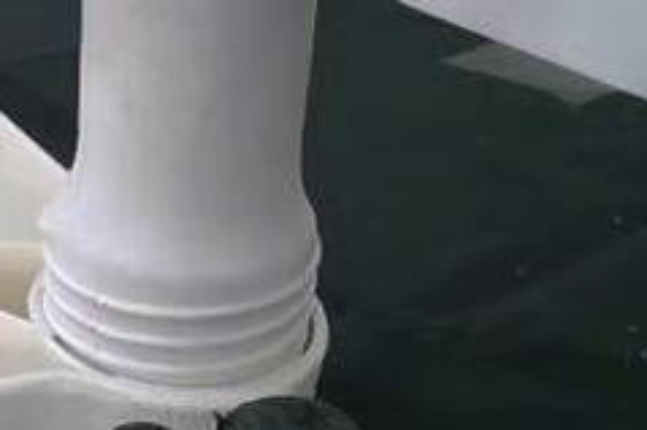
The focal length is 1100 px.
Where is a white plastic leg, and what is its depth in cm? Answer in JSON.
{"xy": [180, 231], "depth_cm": 18.3}
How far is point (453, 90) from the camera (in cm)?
44.1
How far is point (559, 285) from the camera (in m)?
0.320
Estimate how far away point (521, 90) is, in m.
0.445
